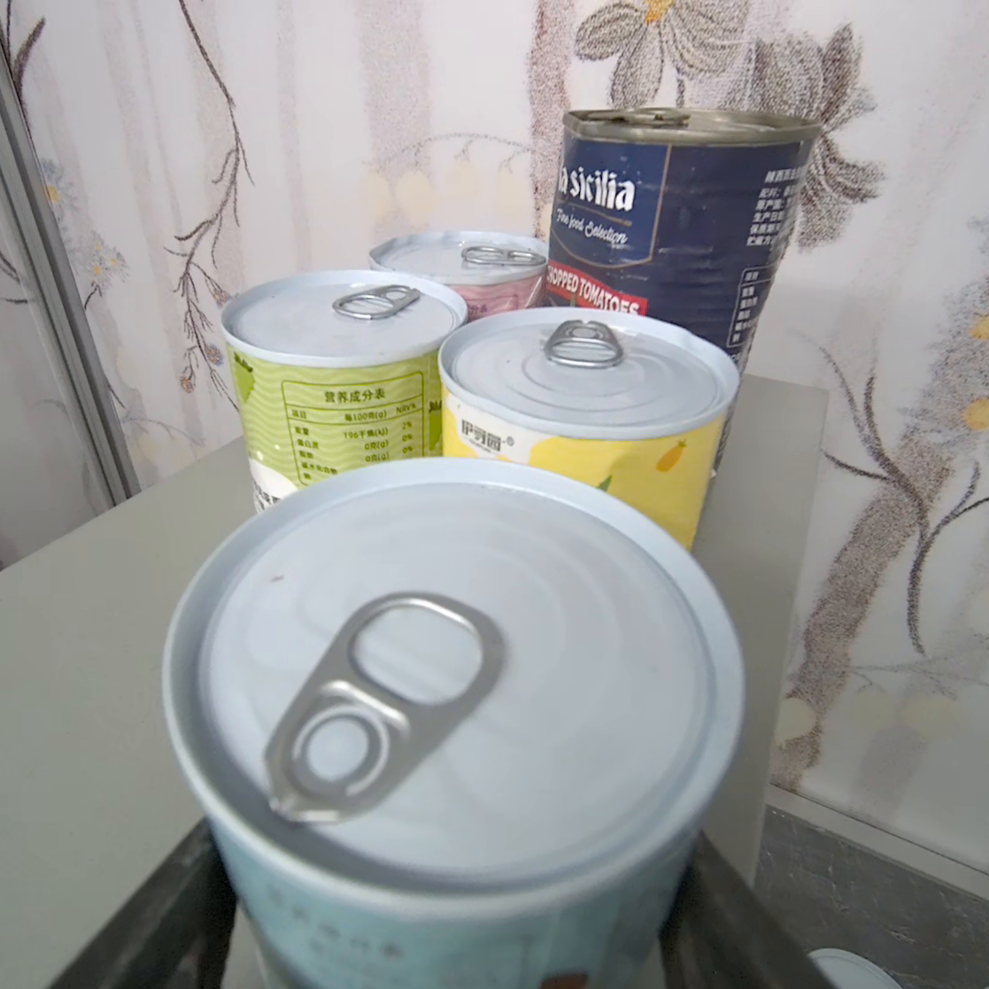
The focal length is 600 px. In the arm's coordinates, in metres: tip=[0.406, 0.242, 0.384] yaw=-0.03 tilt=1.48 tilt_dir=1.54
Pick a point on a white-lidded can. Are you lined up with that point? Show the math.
White-lidded can: at (457, 661)
Spot straight below the gripper: (435, 852)
Offset right in the image ≈ 0.003 m
Offset up in the image ≈ 0.001 m
Image right, in the arm's axes = (cos(yaw), sin(yaw)) = (cos(-0.03), sin(-0.03)) = (1.000, -0.030)
Image up, in the arm's axes = (-sin(yaw), cos(yaw)) = (0.030, 1.000)
Move = offset right × image right + offset up × image up = 0.003 × (1.000, -0.030) + 0.001 × (0.030, 1.000) = (0.003, 0.001) m
Goal = tip + move = (0.406, 0.242) + (0.003, 0.001) = (0.409, 0.243) m
Length of the move = √(0.003² + 0.001²) = 0.003 m
Lined up (within 0.02 m)? 0.003 < 0.02, so yes
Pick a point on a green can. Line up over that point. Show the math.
Green can: at (333, 341)
Spot straight below the gripper: (435, 852)
Offset right in the image ≈ -0.029 m
Offset up in the image ≈ 0.118 m
Image right, in the arm's axes = (cos(yaw), sin(yaw)) = (cos(-0.03), sin(-0.03)) = (1.000, -0.030)
Image up, in the arm's axes = (-sin(yaw), cos(yaw)) = (0.030, 1.000)
Move = offset right × image right + offset up × image up = -0.029 × (1.000, -0.030) + 0.118 × (0.030, 1.000) = (-0.025, 0.119) m
Goal = tip + move = (0.406, 0.242) + (-0.025, 0.119) = (0.381, 0.361) m
Length of the move = √((-0.025)² + 0.119²) = 0.122 m
Lined up before the move (within 0.02 m)? 0.122 ≥ 0.02, so no
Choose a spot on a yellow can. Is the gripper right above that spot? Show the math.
Yellow can: at (598, 396)
Spot straight below the gripper: (435, 852)
Offset right in the image ≈ 0.040 m
Offset up in the image ≈ 0.082 m
Image right, in the arm's axes = (cos(yaw), sin(yaw)) = (cos(-0.03), sin(-0.03)) = (1.000, -0.030)
Image up, in the arm's axes = (-sin(yaw), cos(yaw)) = (0.030, 1.000)
Move = offset right × image right + offset up × image up = 0.040 × (1.000, -0.030) + 0.082 × (0.030, 1.000) = (0.042, 0.081) m
Goal = tip + move = (0.406, 0.242) + (0.042, 0.081) = (0.448, 0.323) m
Length of the move = √(0.042² + 0.081²) = 0.091 m
Lined up (within 0.02 m)? 0.091 ≥ 0.02, so no
